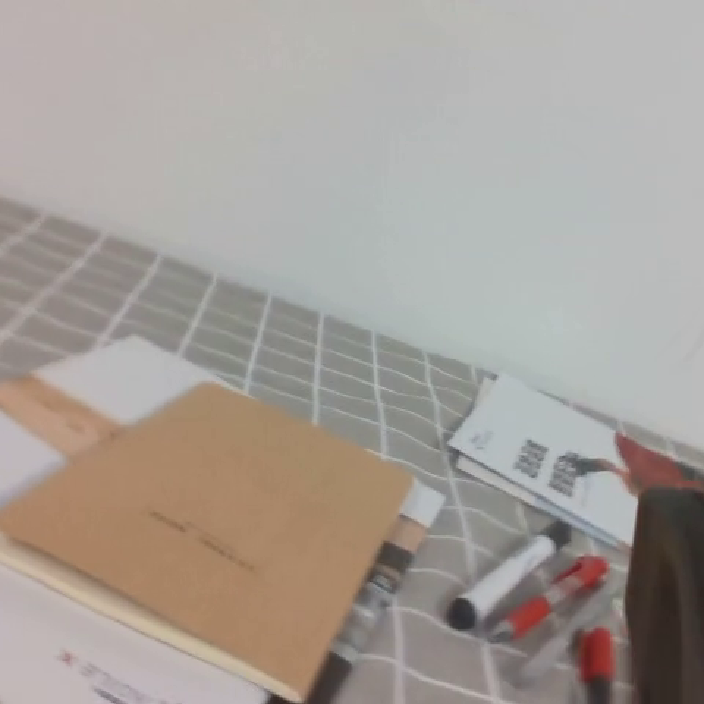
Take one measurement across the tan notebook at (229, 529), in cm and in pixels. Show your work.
Physical span ≈ 14.3 cm
Edges: (77, 457), (357, 590)
Apparent span = √((357 - 77)² + (590 - 457)²) = 310 px
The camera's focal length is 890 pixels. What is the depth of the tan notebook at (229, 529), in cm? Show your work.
Distance = focal length · physical span / apparent span = 890 · 14.3 / 310 = 41.1 cm
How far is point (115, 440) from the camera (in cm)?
43.7
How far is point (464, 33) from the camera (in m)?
0.682
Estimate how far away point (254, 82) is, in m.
0.702
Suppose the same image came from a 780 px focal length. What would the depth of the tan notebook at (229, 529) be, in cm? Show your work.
Distance = focal length · physical span / apparent span = 780 · 14.3 / 310 = 36.0 cm
